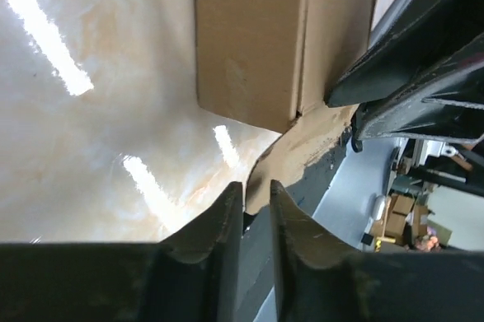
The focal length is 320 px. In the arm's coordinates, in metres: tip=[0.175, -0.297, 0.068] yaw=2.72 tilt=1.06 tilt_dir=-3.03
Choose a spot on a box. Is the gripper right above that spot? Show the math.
Box: at (284, 15)
Going straight down, the gripper lands at: (253, 188)
Offset right in the image ≈ 0.025 m
Offset up in the image ≈ 0.075 m
Image right, in the arm's axes = (cos(yaw), sin(yaw)) = (cos(2.72), sin(2.72)) = (-0.912, 0.409)
Image up, in the arm's axes = (-sin(yaw), cos(yaw)) = (-0.409, -0.912)
Move = offset right × image right + offset up × image up = 0.025 × (-0.912, 0.409) + 0.075 × (-0.409, -0.912) = (-0.053, -0.058) m
Target = tip + move = (0.175, -0.297) + (-0.053, -0.058) = (0.122, -0.355) m
Length of the move = √((-0.053)² + (-0.058)²) = 0.079 m
Lined up (within 0.02 m)? 0.079 ≥ 0.02, so no
